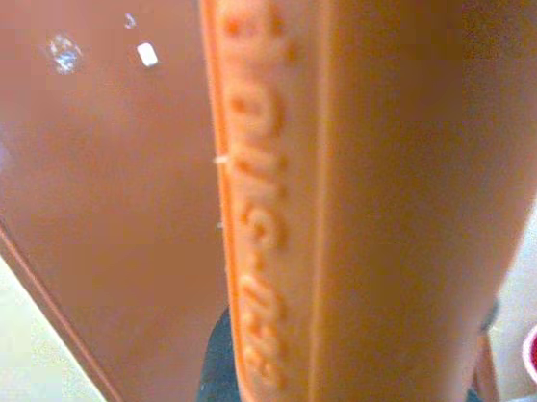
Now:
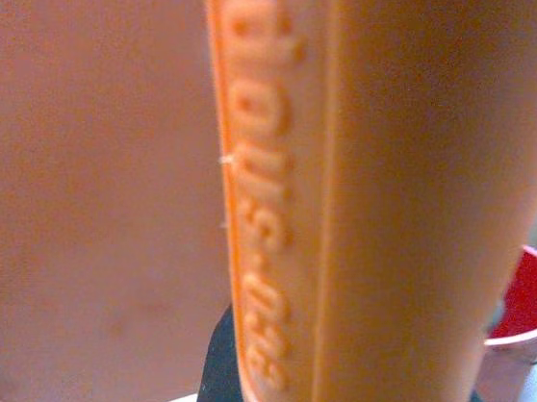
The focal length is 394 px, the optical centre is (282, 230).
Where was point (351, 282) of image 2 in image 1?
moved
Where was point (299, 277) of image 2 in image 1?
moved
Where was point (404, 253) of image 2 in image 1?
moved
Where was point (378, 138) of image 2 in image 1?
moved
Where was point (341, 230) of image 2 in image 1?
moved
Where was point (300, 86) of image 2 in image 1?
moved
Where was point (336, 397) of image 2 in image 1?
moved
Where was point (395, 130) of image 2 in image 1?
moved
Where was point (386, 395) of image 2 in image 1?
moved
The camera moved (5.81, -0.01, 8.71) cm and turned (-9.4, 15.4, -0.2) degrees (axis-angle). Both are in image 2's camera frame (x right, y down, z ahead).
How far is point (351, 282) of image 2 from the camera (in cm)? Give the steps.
In image 1: it moved, so can't triangulate
Estimated depth: about 5.3 cm
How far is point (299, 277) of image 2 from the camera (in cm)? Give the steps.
In image 1: it moved, so can't triangulate
Estimated depth: about 5.7 cm
